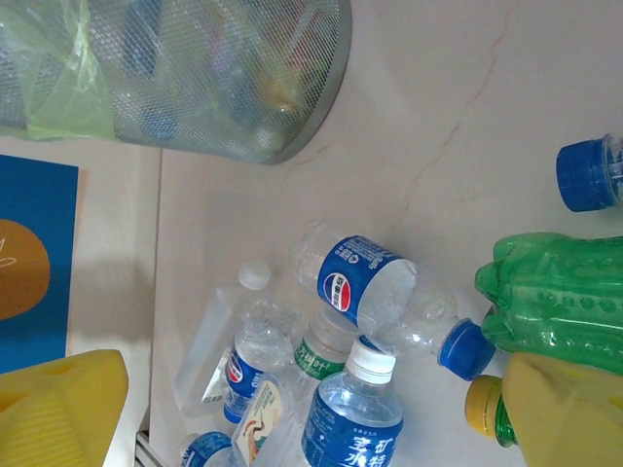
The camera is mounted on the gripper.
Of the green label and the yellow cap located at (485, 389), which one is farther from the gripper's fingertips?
the green label
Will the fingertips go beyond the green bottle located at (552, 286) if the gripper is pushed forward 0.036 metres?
no
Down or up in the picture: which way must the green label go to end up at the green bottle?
up
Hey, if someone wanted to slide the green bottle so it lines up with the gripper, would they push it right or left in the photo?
left
